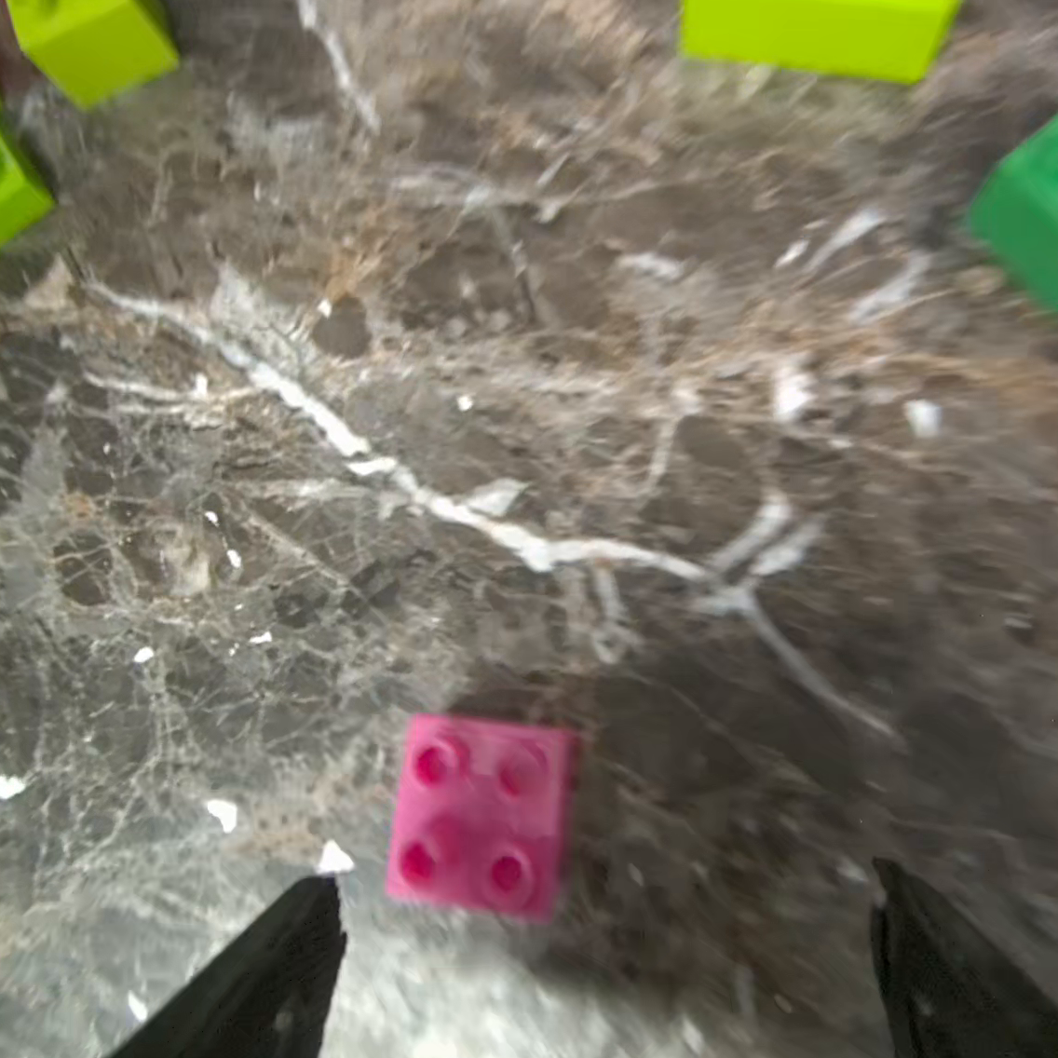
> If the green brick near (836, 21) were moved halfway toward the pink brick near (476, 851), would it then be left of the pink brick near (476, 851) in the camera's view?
No.
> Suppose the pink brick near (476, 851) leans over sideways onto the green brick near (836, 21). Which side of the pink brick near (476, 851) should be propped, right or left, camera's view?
Right.
